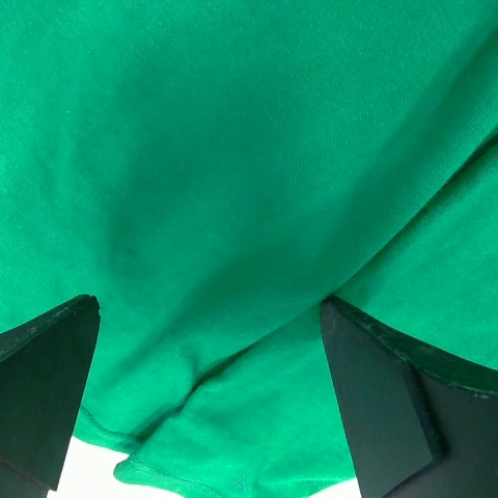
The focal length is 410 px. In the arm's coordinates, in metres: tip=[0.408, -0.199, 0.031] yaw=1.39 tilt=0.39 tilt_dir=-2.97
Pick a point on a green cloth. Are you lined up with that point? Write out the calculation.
Green cloth: at (211, 166)
Going straight down, the gripper lands at: (213, 280)
Gap right in the picture ≈ 0.001 m
Gap up in the picture ≈ 0.046 m
Picture right, in the arm's axes = (cos(yaw), sin(yaw)) = (cos(1.39), sin(1.39)) = (0.180, 0.984)
Picture up, in the arm's axes = (-sin(yaw), cos(yaw)) = (-0.984, 0.180)
Move = gap right × picture right + gap up × picture up = 0.001 × (0.180, 0.984) + 0.046 × (-0.984, 0.180) = (-0.045, 0.009) m
Target = tip + move = (0.408, -0.199) + (-0.045, 0.009) = (0.363, -0.190) m
Length of the move = √((-0.045)² + 0.009²) = 0.046 m
Lined up (within 0.02 m)? 0.046 ≥ 0.02, so no
